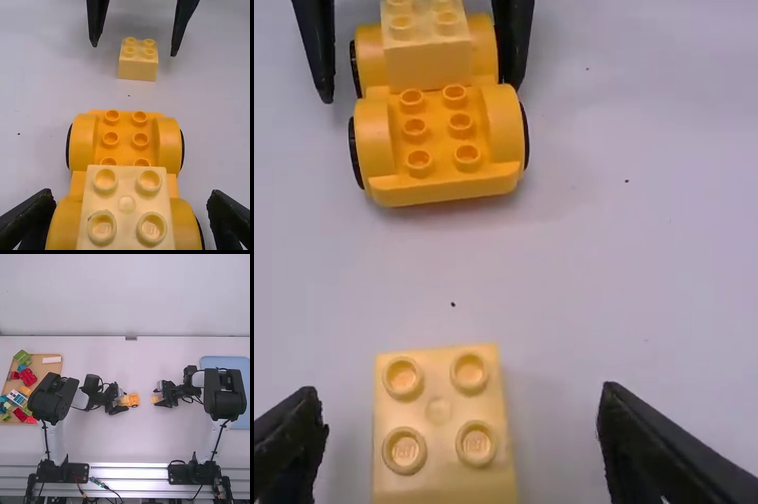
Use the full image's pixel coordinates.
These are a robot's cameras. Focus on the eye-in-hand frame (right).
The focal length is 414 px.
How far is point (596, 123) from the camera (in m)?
0.178
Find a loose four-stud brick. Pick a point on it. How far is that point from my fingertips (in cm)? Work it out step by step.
Where the fingertips would meet: at (460, 407), depth ≈ 9.5 cm
Loose four-stud brick: at (442, 421), depth ≈ 9.5 cm
Ahead = object depth − fingertip depth = 9.5 − 9.5 = 0.0 cm
Right of the fingertips ≈ -0.4 cm
Down from the fingertips ≈ 0.3 cm
Total distance = √(ahead² + right² + down²) = √(0.0² + (-0.4)² + 0.3²) = 0.5 cm
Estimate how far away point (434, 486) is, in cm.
8.8
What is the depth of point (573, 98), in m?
0.187
